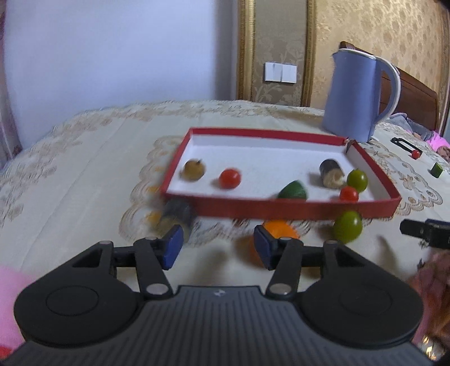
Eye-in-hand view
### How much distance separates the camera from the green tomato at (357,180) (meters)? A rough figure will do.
0.25 meters

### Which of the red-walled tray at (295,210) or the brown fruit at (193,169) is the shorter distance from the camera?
the red-walled tray

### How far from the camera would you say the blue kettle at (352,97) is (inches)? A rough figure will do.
16 inches

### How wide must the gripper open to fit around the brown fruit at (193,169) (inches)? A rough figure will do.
1 inch

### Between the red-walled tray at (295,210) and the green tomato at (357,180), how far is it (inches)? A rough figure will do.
5 inches

